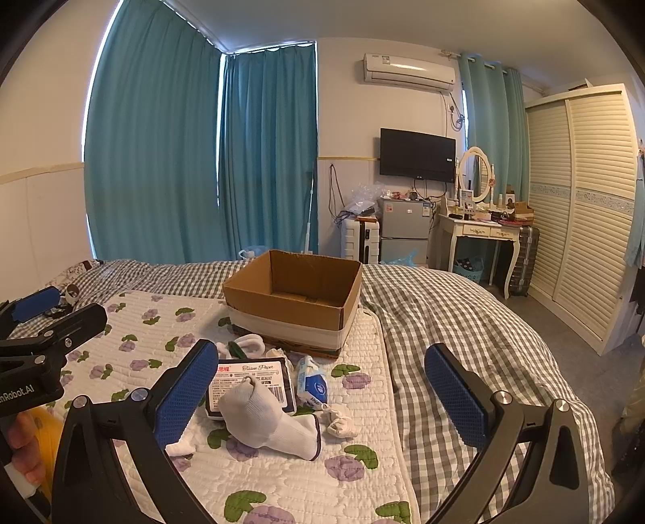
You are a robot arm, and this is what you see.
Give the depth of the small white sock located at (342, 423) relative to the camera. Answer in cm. 26.9 cm.
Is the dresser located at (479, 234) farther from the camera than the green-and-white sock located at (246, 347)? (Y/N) Y.
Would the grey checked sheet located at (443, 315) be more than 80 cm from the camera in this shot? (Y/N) N.
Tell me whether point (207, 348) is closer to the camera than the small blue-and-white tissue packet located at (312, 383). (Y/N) Y.
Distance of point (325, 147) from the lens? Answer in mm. 2041 mm.
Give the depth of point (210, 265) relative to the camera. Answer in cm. 73.8 cm.
